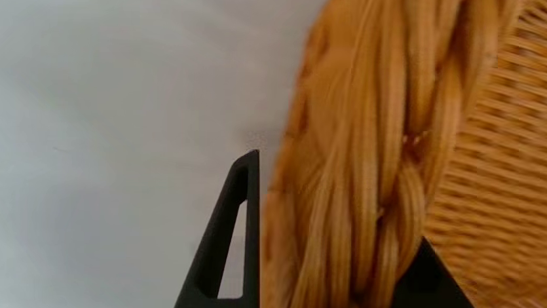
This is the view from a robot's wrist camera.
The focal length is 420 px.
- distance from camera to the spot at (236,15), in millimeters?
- 142 mm from the camera.
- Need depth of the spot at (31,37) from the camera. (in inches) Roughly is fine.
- Roughly 5 in.
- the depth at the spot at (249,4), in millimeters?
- Estimated at 142 mm.
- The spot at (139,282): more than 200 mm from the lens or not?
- No
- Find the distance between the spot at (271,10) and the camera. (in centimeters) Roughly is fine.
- Around 15 cm.
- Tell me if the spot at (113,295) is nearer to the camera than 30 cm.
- Yes
